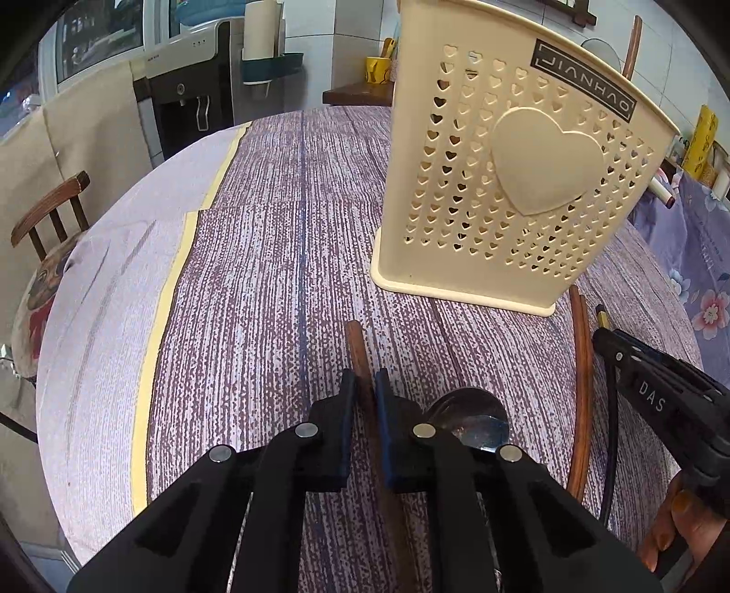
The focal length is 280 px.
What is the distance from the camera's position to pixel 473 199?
0.357ft

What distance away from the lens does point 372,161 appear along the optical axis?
266 millimetres

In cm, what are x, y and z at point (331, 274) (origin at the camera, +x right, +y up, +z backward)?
(-2.1, 1.9, -16.7)

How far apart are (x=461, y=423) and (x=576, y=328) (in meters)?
0.13

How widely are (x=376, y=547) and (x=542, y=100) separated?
0.18 metres

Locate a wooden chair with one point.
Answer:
(52, 204)

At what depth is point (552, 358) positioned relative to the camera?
5.55 inches

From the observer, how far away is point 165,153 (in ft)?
2.00

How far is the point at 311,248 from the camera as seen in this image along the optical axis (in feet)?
0.59

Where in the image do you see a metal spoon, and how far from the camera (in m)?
(470,415), 0.100 m

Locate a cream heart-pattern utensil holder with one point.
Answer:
[524, 182]

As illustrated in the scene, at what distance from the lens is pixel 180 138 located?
1.909 ft

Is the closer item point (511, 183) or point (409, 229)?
point (511, 183)

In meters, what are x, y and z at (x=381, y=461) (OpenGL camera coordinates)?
(0.006, -0.065, -0.104)

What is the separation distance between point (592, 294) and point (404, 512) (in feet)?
0.73

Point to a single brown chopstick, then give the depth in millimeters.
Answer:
(356, 346), 138 millimeters

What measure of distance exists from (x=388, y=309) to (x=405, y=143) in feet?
0.29

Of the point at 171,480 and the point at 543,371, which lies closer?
the point at 171,480

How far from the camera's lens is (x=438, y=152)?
94mm

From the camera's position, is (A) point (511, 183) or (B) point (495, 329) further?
(B) point (495, 329)

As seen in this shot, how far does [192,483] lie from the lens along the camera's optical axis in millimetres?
49
